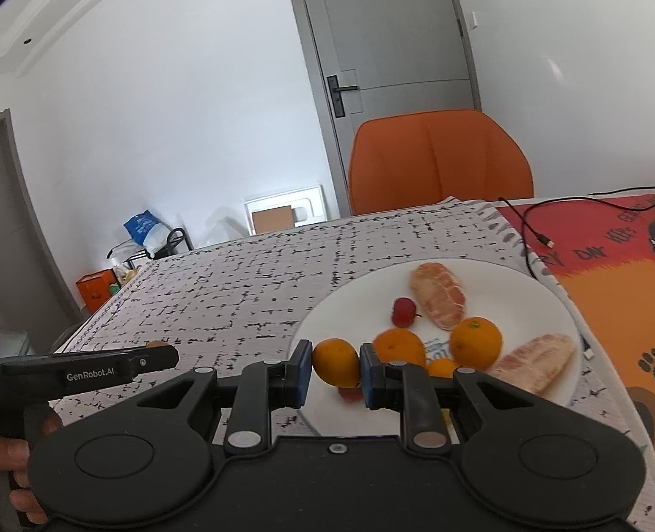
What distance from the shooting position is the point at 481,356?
0.184 meters

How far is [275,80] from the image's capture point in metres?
1.477

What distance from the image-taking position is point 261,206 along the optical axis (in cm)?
179.5

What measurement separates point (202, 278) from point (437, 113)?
710 millimetres

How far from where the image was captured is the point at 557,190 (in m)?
0.910

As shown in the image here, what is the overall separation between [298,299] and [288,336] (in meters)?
0.060

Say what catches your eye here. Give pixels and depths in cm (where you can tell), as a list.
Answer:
- black cable [537,236]
- small orange [335,361]: 12.2 cm
- plate [540,290]: 20.6 cm
- red fruit [403,311]: 25.5 cm

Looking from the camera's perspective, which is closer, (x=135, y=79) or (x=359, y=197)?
(x=359, y=197)

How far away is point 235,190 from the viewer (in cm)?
179.3

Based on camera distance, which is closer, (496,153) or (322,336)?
(322,336)

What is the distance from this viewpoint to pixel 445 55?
4.322ft

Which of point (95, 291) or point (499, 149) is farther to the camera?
point (95, 291)

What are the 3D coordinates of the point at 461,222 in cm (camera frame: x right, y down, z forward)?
(19.2, -6.4, 42.3)

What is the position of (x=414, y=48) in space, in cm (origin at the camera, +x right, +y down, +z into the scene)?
(44.3, -114.5, 132.2)

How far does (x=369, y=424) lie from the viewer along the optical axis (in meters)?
0.182

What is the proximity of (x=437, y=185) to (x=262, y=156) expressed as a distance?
120.9 centimetres

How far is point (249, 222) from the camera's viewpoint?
1811 millimetres

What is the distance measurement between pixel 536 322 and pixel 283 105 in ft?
5.483
